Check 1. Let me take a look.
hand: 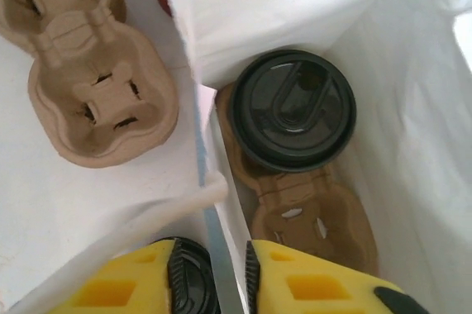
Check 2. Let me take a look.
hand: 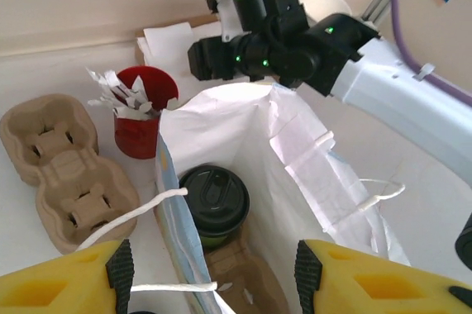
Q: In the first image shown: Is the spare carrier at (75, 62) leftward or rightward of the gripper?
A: left
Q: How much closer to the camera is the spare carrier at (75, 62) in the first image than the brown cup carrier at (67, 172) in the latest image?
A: 12.8 cm
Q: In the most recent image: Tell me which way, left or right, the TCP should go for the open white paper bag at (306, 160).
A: right
